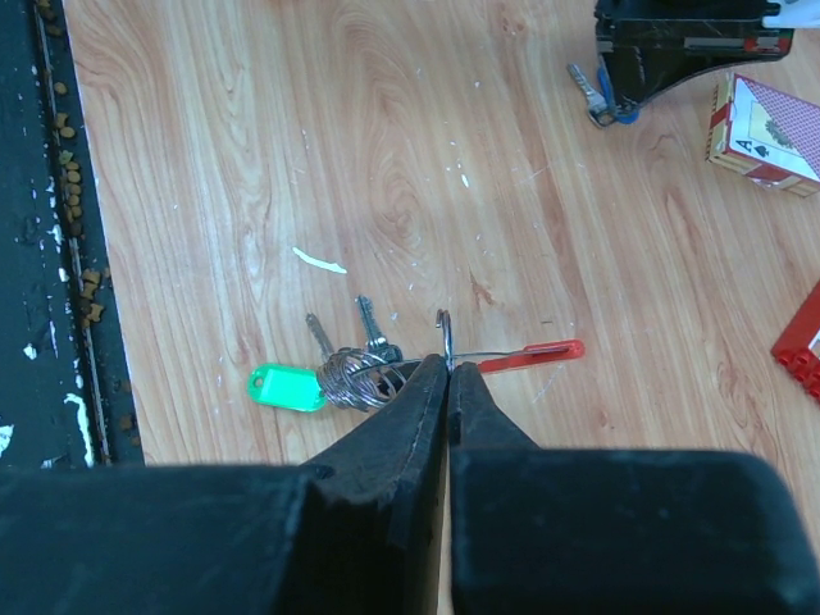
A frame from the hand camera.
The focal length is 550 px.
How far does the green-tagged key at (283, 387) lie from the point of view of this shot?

303 mm.

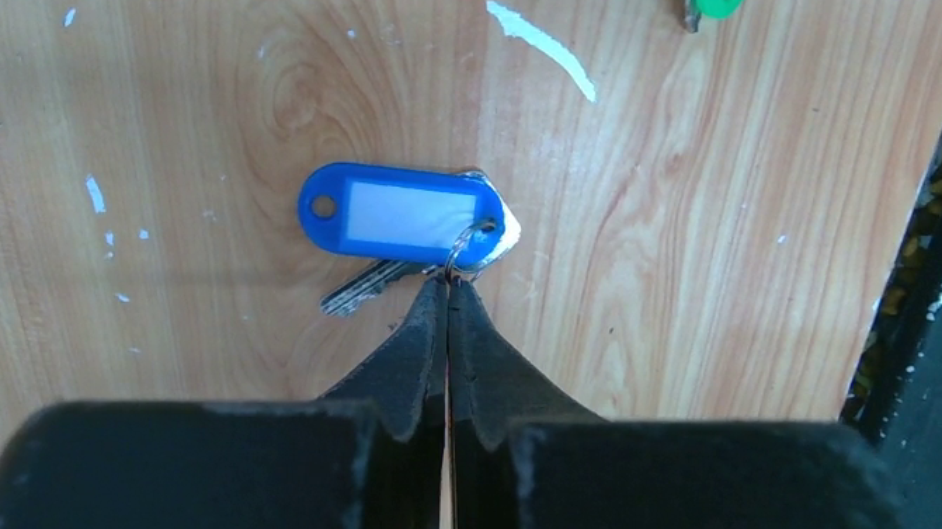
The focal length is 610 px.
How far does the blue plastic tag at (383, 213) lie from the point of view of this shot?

141 mm.

